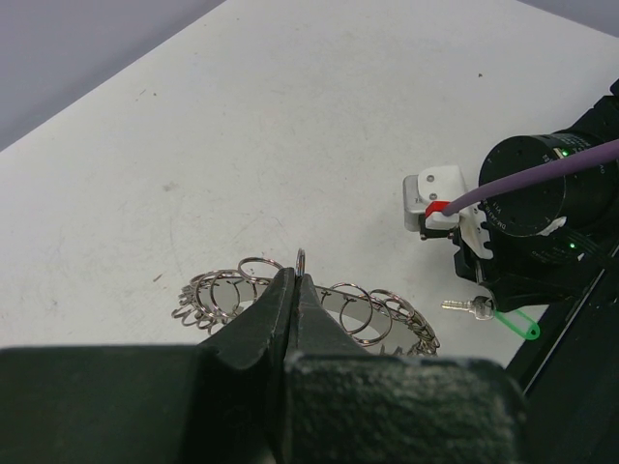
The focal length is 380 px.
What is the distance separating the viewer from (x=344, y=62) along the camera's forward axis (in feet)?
1.94

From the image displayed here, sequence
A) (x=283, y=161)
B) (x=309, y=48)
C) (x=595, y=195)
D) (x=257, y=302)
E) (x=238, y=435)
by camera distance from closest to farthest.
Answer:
(x=238, y=435) < (x=257, y=302) < (x=595, y=195) < (x=283, y=161) < (x=309, y=48)

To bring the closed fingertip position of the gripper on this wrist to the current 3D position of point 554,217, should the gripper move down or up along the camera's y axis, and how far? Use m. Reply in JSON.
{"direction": "up", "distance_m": 0.027}

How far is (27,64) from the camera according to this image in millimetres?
533

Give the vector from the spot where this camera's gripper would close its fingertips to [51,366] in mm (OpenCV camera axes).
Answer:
(-17, -6, -117)

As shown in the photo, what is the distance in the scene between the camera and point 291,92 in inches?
22.41

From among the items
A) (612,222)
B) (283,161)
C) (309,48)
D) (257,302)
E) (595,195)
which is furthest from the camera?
(309,48)

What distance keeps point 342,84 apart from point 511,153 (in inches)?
15.81

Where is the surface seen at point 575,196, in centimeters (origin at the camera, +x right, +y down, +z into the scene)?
(14.1, -2.1, 19.7)

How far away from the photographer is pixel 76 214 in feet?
1.64

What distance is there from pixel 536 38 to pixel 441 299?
462 mm

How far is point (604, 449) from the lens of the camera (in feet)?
1.10

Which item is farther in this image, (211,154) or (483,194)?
(211,154)

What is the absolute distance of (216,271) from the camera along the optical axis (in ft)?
1.46

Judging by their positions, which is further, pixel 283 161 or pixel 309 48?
pixel 309 48

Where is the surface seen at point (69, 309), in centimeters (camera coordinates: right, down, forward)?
(-27.8, 8.6, 43.8)

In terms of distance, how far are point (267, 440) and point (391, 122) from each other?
0.51 meters

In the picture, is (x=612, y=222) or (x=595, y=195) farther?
(x=612, y=222)

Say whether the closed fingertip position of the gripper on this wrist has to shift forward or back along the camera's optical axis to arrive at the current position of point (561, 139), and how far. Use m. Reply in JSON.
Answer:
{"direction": "forward", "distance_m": 0.057}

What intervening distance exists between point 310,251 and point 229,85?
31.3 cm

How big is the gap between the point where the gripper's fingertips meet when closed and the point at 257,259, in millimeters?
304

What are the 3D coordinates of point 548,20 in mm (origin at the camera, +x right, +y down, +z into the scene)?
(383, -343, 597)

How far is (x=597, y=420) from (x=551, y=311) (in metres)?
0.10

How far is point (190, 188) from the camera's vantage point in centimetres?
50.3

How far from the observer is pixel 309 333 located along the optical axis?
86 millimetres

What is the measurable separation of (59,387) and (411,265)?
0.42m

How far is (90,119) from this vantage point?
1.899 feet
